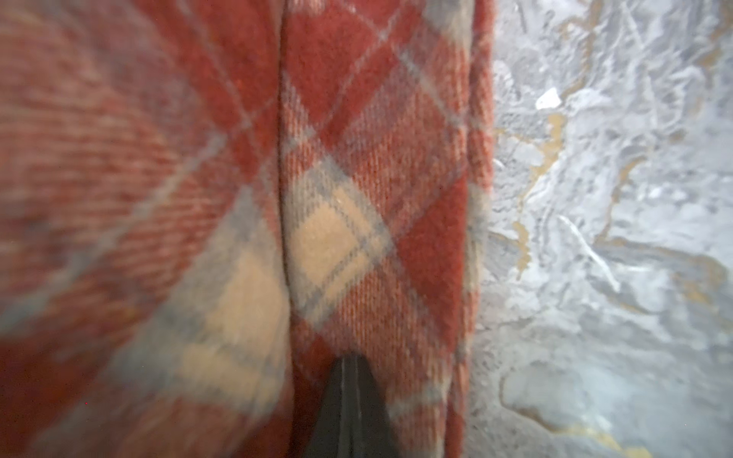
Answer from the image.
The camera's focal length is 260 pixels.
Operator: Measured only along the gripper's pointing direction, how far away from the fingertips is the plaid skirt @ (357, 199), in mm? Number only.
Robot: 18
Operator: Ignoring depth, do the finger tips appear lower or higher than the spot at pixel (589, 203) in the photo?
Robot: lower
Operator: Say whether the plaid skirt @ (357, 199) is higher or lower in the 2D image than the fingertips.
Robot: higher
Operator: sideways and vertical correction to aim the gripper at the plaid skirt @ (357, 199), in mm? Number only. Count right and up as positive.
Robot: (+0, +57)
